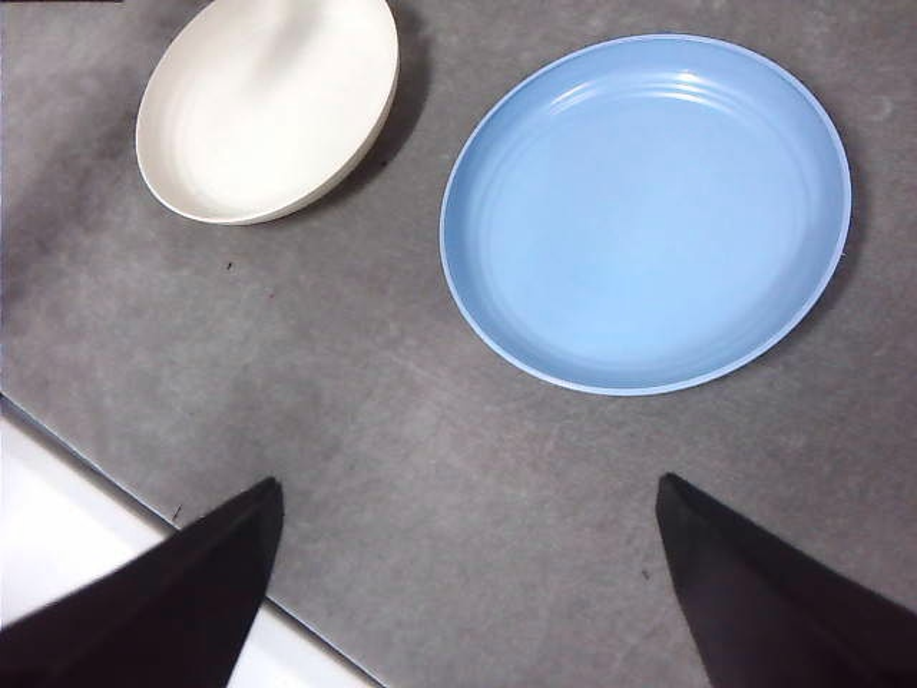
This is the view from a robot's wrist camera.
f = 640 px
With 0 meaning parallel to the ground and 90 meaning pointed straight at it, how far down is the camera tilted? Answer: 64°
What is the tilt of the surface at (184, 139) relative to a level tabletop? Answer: 25°
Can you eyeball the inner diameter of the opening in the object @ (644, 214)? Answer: 181 millimeters
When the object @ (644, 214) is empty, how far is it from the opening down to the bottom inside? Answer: 21 millimeters
